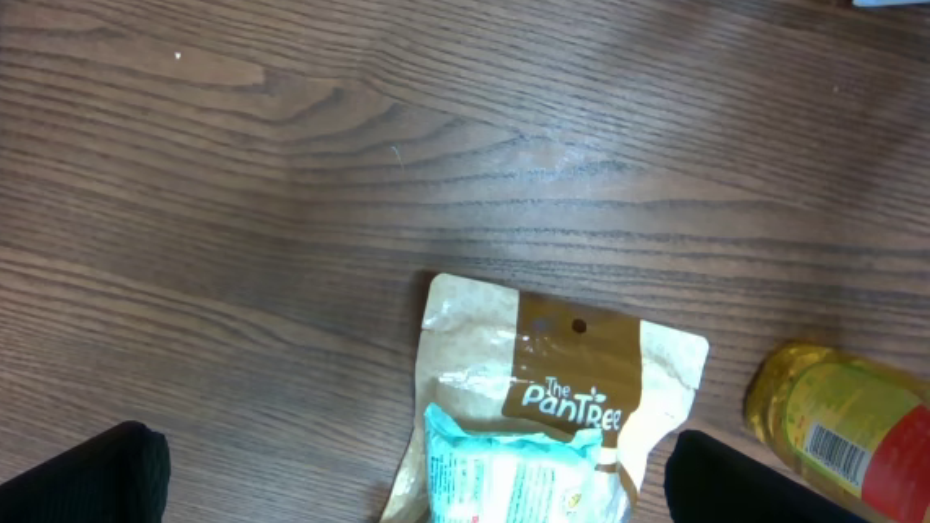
**Question:** Seen in the photo, is the green wipes packet at (x=518, y=499) positioned left or right of the bottle at (x=837, y=413)?
**Answer:** left

**Question:** If the bottle at (x=837, y=413) were slid to the green wipes packet at (x=518, y=499), which way would it move in the image, down or up?
**Answer:** down

